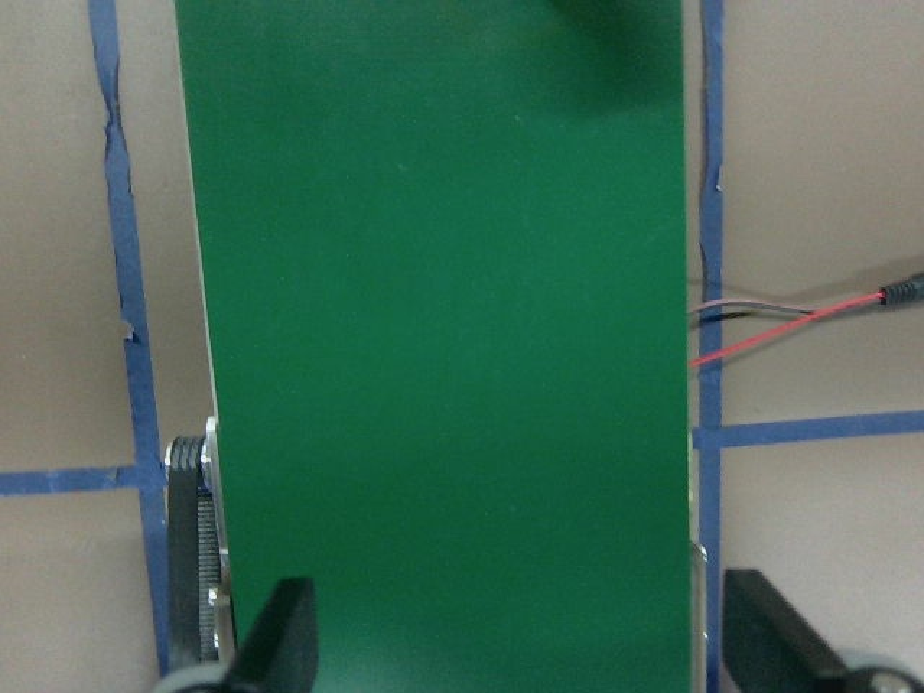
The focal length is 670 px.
Which direction along the image's vertical axis must the gripper shift to point at the green conveyor belt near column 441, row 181?
up
How much lateral travel brings the tool tip in line with the green conveyor belt, in cm? Leave out the unit. Positive means right.
-1.9
How far away along the pointing direction is the green conveyor belt from the gripper fingertips, in cm? Leave out the unit.
5.0
